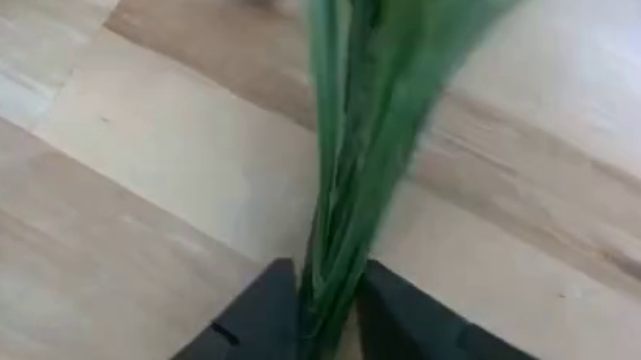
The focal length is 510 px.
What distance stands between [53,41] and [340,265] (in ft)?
0.277

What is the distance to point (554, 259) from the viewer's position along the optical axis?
0.379 ft

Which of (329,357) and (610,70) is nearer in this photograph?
(329,357)

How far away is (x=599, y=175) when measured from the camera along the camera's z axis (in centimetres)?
12.0

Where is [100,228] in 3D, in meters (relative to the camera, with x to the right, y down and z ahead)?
(-0.049, 0.011, 0.109)

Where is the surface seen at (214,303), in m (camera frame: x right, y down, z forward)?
(-0.023, 0.027, 0.108)

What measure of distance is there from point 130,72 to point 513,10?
92 mm

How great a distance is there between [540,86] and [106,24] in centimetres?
10.3

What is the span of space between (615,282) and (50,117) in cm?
13.3

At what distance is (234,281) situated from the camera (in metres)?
0.109

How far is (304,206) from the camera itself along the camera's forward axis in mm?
113

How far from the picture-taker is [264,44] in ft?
0.392

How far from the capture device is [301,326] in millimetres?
104

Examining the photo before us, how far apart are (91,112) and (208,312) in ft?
0.173

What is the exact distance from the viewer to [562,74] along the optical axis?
12.4cm

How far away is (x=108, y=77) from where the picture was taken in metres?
0.115

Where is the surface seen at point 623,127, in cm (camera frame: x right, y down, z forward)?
(7.0, -1.2, 12.2)

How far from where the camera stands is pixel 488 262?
114mm
